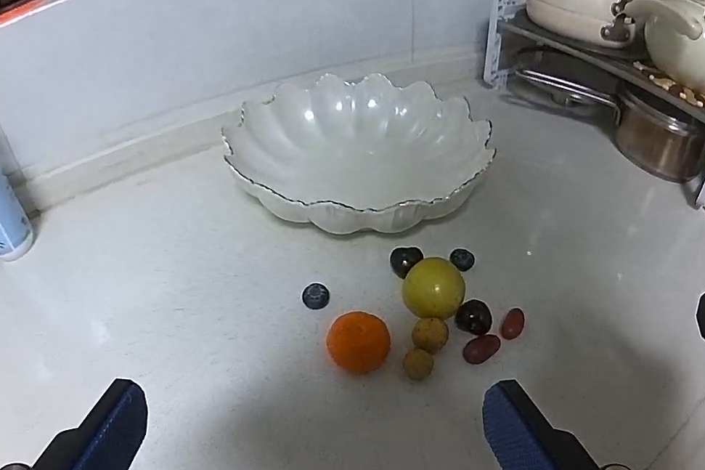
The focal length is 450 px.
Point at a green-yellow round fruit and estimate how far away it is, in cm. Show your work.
Pixel: (434, 286)
Edges: (402, 285), (464, 290)
Span in pixels = √((464 - 402)² + (290 - 285)²) = 62 px
True span ≈ 4.9 cm
Depth = focal length × true span / span in pixels = 450 × 4.9 / 62 = 35.6 cm
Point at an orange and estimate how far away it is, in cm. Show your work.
Pixel: (357, 338)
Edges: (328, 332), (388, 352)
Span in pixels = √((388 - 328)² + (352 - 332)²) = 63 px
True span ≈ 4.6 cm
Depth = focal length × true span / span in pixels = 450 × 4.6 / 63 = 32.9 cm
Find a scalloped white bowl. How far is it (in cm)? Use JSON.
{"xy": [337, 155], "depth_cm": 52.3}
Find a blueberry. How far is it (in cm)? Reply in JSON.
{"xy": [317, 296], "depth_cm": 36.4}
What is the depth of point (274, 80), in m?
0.571
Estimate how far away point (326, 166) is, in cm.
50.8
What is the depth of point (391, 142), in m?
0.531
